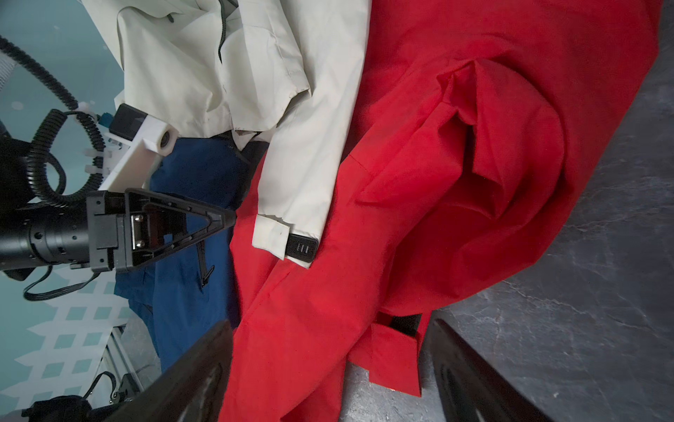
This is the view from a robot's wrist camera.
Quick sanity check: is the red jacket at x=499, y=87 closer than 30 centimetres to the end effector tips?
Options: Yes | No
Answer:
Yes
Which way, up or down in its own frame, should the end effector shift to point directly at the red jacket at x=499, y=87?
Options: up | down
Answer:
up
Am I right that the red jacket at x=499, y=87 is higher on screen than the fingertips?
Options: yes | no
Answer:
yes
